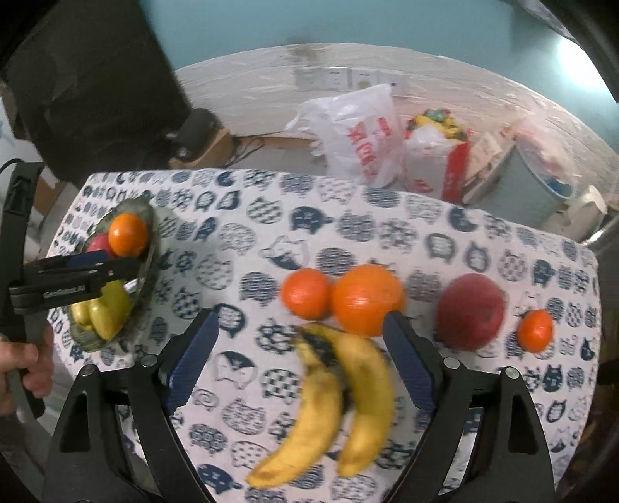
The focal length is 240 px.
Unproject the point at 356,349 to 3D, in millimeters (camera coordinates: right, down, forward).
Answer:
(48, 84, 187)

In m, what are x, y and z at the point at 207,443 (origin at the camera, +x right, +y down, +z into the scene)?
(-0.093, 0.196, 0.169)

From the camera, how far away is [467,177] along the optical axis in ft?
1.84

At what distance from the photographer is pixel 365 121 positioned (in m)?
0.55

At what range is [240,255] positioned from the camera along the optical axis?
0.832 feet

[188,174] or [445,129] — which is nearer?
[188,174]

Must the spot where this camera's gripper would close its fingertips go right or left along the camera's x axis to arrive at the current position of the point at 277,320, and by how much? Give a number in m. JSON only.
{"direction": "left", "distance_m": 0.023}

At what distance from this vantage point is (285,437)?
17.5cm

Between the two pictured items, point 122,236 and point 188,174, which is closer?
point 122,236

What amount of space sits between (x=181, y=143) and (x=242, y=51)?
0.39 metres

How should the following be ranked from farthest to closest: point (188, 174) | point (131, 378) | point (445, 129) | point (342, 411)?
point (445, 129)
point (188, 174)
point (342, 411)
point (131, 378)

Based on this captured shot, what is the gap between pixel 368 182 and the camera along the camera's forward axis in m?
0.66

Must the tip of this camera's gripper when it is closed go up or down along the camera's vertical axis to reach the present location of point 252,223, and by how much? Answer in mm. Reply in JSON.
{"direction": "up", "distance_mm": 68}

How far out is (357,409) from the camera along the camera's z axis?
162 millimetres

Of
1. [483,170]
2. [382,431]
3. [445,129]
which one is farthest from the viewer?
[483,170]

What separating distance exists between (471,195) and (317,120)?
20.24 inches

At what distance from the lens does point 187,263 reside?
25.7 cm

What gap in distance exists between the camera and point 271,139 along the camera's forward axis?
892 millimetres

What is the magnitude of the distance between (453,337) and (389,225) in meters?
0.13

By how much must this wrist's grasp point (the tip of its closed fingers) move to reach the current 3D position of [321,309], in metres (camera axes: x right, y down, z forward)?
(0.018, 0.014, 0.071)

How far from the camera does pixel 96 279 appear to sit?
12.3cm

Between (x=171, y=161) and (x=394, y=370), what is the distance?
3.235 ft

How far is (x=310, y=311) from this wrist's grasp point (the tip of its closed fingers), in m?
0.07

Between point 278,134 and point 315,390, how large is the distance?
893 mm

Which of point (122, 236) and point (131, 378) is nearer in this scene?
point (131, 378)

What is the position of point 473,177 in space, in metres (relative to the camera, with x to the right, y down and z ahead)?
(0.518, -0.217, 0.547)

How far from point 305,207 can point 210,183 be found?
0.488ft
